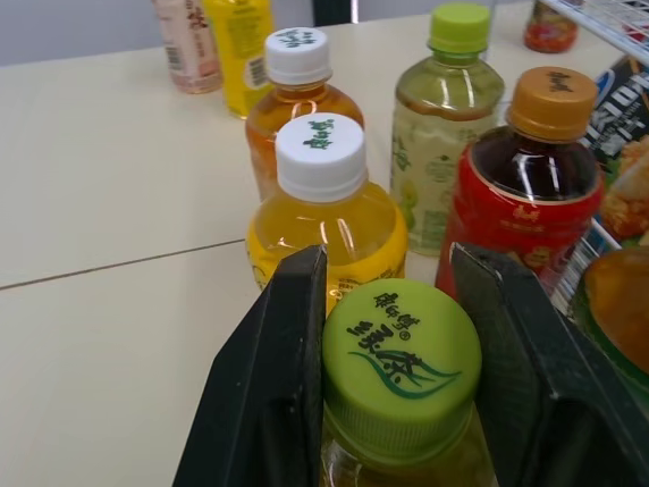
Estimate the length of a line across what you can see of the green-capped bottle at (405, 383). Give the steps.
Physical span ≈ 2.6 cm
Opposite edges: (325, 383), (477, 383)
Apparent span = 477 − 325 = 152 px
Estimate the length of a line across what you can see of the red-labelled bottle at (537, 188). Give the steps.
Physical span ≈ 5.8 cm
Opposite edges: (458, 172), (599, 201)
Apparent span = √((599 − 458)² + (201 − 172)²) = 144 px
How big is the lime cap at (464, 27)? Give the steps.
Physical span ≈ 2.9 cm
Opposite edges: (430, 27), (489, 27)
Apparent span = 489 − 430 = 59 px
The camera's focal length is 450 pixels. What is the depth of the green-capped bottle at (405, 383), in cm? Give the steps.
Distance from the camera = focal length × physical span ÷ apparent span = 450 × 2.6 ÷ 152 = 7.7 cm
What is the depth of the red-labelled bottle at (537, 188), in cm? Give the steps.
Distance from the camera = focal length × physical span ÷ apparent span = 450 × 5.8 ÷ 144 = 18.1 cm
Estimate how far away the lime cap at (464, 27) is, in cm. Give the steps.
Distance from the camera = focal length × physical span ÷ apparent span = 450 × 2.9 ÷ 59 = 22.1 cm
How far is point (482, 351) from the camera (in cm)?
8.1
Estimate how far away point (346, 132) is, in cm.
14.7
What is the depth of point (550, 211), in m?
0.17
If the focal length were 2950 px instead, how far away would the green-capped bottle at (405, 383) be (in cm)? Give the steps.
Distance from the camera = focal length × physical span ÷ apparent span = 2950 × 2.6 ÷ 152 = 50.5 cm
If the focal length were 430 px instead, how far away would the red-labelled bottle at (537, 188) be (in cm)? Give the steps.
Distance from the camera = focal length × physical span ÷ apparent span = 430 × 5.8 ÷ 144 = 17.3 cm
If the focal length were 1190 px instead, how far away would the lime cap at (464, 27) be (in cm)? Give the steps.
Distance from the camera = focal length × physical span ÷ apparent span = 1190 × 2.9 ÷ 59 = 58.5 cm
